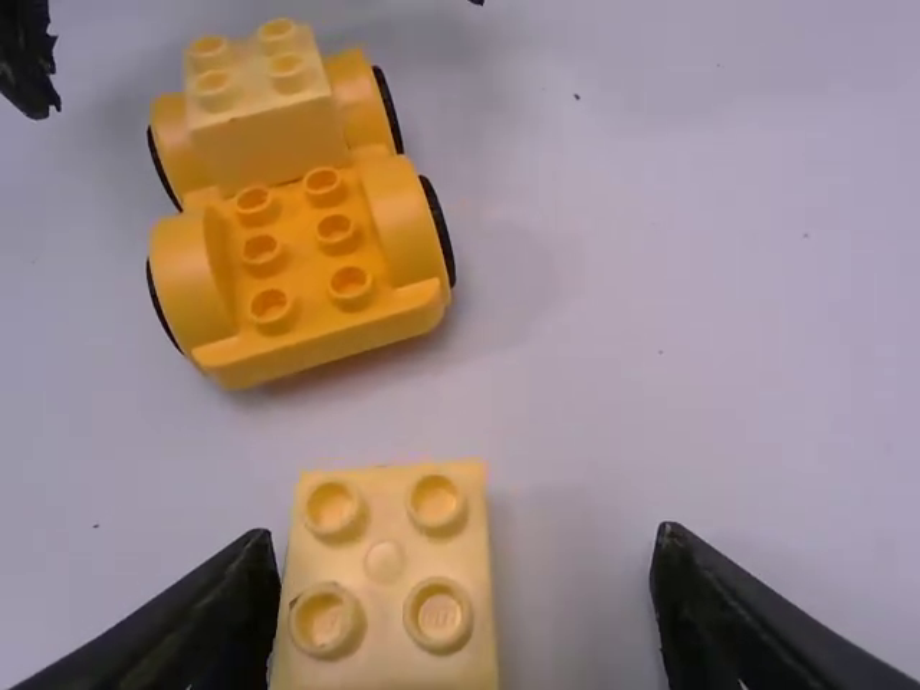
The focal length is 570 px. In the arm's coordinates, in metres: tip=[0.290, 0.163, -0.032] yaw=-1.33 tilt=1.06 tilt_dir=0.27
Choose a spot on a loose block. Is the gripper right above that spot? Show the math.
Loose block: pixel (384, 561)
Going straight down, the gripper lands at: (465, 558)
Offset right in the picture ~ -0.011 m
Offset up in the picture ~ -0.003 m
Picture right, in the arm's axes = (cos(yaw), sin(yaw)) = (cos(-1.33), sin(-1.33)) = (0.238, -0.971)
Picture up, in the arm's axes = (-sin(yaw), cos(yaw)) = (0.971, 0.238)
Move = offset right * picture right + offset up * picture up = -0.011 * (0.238, -0.971) + (-0.003) * (0.971, 0.238) = (-0.006, 0.010) m
New position = tip + move = (0.290, 0.163) + (-0.006, 0.010) = (0.284, 0.173) m
Distance to move = sqrt((-0.006)**2 + 0.010**2) = 0.012 m
Lined up (within 0.02 m)? 0.012 < 0.02, so yes
